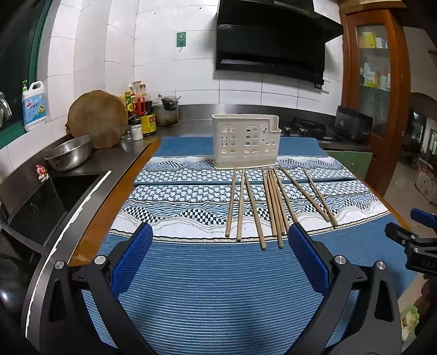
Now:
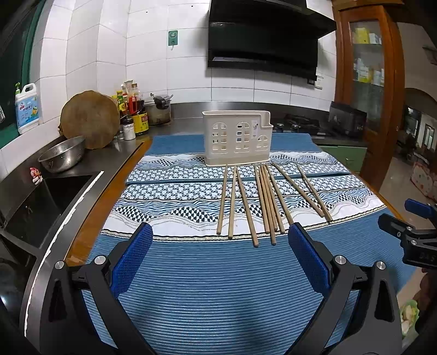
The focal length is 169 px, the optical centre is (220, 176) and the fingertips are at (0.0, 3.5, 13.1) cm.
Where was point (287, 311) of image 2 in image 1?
[292, 313]
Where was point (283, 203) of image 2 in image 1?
[290, 207]
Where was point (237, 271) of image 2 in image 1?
[245, 273]
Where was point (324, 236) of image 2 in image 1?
[328, 241]
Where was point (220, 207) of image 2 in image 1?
[228, 210]
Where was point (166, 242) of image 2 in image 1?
[175, 243]
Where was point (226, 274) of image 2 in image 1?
[234, 275]
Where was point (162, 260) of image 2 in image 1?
[171, 261]
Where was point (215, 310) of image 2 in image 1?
[223, 311]
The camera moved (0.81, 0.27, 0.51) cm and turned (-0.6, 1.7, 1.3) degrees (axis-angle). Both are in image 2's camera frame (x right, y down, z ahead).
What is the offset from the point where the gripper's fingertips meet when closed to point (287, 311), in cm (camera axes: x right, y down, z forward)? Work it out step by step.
Same point in image 1: (292, 313)
Lens distortion: too large to triangulate
Depth ~ 14.5 cm
Right of the camera ~ 8.3 cm
Down from the camera ~ 16.6 cm
Offset = (right, down, depth) - fingertips = (8.3, 16.6, 14.5) - (0.0, 3.5, 13.1) = (8.3, 13.1, 1.4) cm
If I closed now, would that point be between the fingertips? no
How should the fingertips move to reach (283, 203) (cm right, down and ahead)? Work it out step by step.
Same point in image 1: (290, 207)
Lens distortion: small
Without the rotation = (290, 207) rotated by (0.6, -1.7, -1.3) degrees = (285, 203)
Disparity in x = 285 - 283 = 2 px, too small to triangulate
Depth ~ 32.0 cm
Right of the camera ~ 12.7 cm
Down from the camera ~ 5.3 cm
Offset = (right, down, depth) - fingertips = (12.7, 5.3, 32.0) - (0.0, 3.5, 13.1) = (12.7, 1.8, 18.9) cm
If I closed now, would that point be between the fingertips? no
